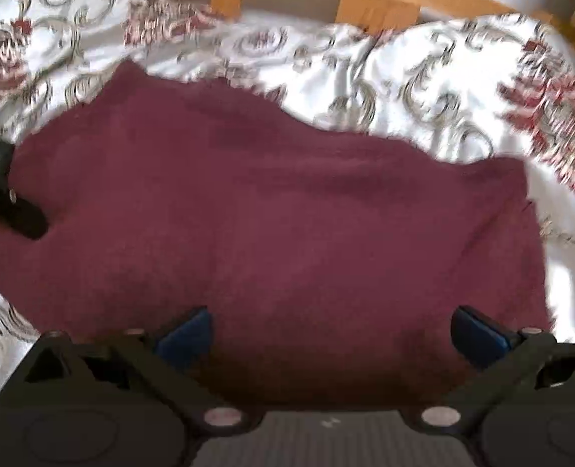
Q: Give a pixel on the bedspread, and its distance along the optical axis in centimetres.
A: column 428, row 71, 36.1 centimeters
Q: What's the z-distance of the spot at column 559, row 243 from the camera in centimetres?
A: About 24.3 centimeters
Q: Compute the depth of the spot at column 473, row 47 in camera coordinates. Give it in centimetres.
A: About 36.4 centimeters
